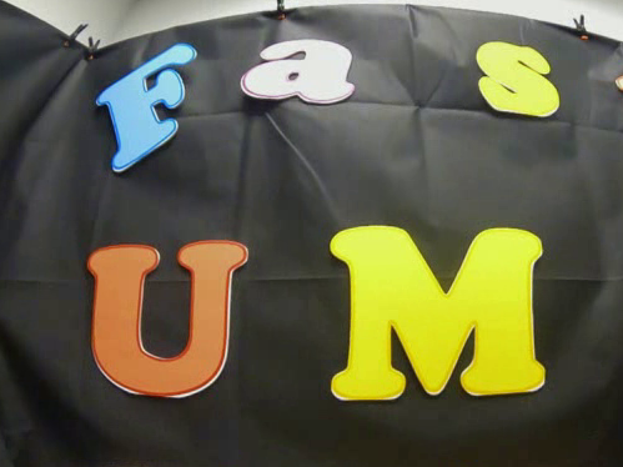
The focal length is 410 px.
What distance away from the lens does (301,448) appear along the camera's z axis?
0.479 meters

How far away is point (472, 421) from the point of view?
44.9cm

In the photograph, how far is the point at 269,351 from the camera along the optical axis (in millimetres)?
530

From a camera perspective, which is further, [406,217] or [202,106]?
[202,106]

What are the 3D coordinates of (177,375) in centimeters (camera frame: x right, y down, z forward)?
(-20.5, 22.7, 53.4)

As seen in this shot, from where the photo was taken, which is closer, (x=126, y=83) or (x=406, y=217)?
(x=406, y=217)

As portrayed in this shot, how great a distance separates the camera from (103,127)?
2.265ft

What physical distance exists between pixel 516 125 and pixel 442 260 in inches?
11.49

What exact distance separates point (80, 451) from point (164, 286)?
373 millimetres

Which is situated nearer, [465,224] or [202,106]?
[465,224]

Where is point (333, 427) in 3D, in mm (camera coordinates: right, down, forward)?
(26, 297, 481)

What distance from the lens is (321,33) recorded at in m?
0.652

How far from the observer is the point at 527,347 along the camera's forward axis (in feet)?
1.510

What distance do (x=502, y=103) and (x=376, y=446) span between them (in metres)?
0.624

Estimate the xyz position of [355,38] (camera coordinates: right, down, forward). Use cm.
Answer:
(6.1, -39.2, 61.7)

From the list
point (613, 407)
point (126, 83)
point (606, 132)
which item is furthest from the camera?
point (126, 83)

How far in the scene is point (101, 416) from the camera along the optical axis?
0.527 meters

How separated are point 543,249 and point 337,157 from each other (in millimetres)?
329

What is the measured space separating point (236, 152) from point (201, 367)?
38.0 cm

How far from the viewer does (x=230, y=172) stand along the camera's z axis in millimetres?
623

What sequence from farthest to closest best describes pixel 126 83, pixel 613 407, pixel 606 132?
pixel 126 83, pixel 606 132, pixel 613 407

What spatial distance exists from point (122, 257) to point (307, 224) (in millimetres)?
307

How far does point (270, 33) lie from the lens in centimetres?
68.8
